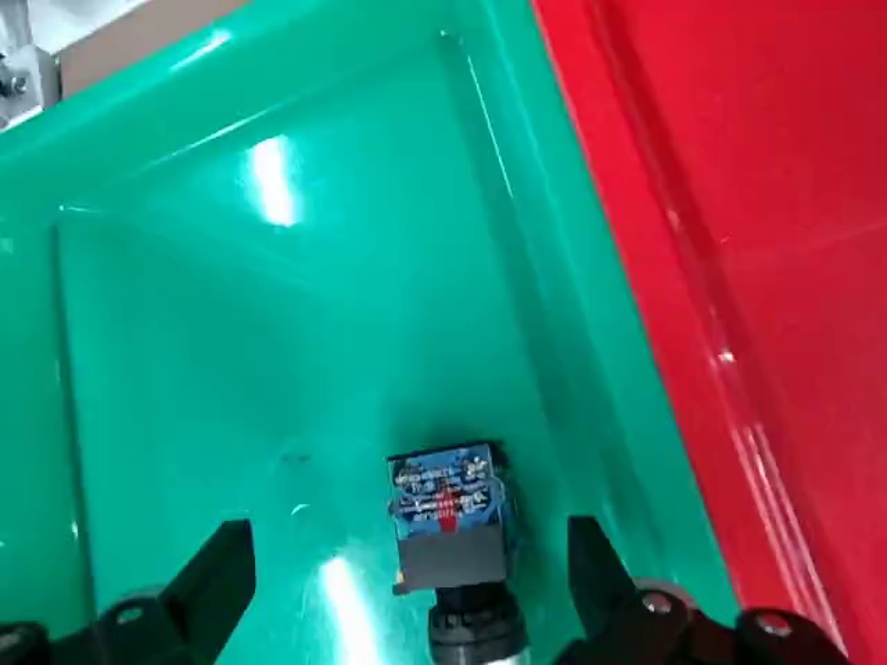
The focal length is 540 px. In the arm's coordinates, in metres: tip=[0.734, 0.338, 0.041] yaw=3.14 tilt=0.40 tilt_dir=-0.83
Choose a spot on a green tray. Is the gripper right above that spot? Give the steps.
Green tray: pixel (165, 345)
Going straight down, the gripper lands at: (421, 519)
Error right in the image ≈ -0.126 m
Error up in the image ≈ 0.063 m
Image right, in the arm's axes = (cos(yaw), sin(yaw)) = (cos(3.14), sin(3.14)) = (-1.000, 0.002)
Image up, in the arm's axes = (-sin(yaw), cos(yaw)) = (-0.002, -1.000)
Move = error right × image right + error up × image up = -0.126 × (-1.000, 0.002) + 0.063 × (-0.002, -1.000) = (0.126, -0.063) m
New position = tip + move = (0.734, 0.338) + (0.126, -0.063) = (0.860, 0.275) m
Distance to move = √(0.126² + (-0.063)²) = 0.141 m
Lined up (within 0.02 m)? 0.141 ≥ 0.02, so no
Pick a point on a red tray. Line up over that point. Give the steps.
Red tray: pixel (747, 209)
Going straight down, the gripper lands at: (421, 519)
Error right in the image ≈ 0.103 m
Error up in the image ≈ 0.096 m
Image right, in the arm's axes = (cos(yaw), sin(yaw)) = (cos(3.14), sin(3.14)) = (-1.000, 0.002)
Image up, in the arm's axes = (-sin(yaw), cos(yaw)) = (-0.002, -1.000)
Move = error right × image right + error up × image up = 0.103 × (-1.000, 0.002) + 0.096 × (-0.002, -1.000) = (-0.103, -0.096) m
New position = tip + move = (0.734, 0.338) + (-0.103, -0.096) = (0.631, 0.242) m
Distance to move = √((-0.103)² + (-0.096)²) = 0.141 m
Lined up before the move (within 0.02 m)? 0.141 ≥ 0.02, so no
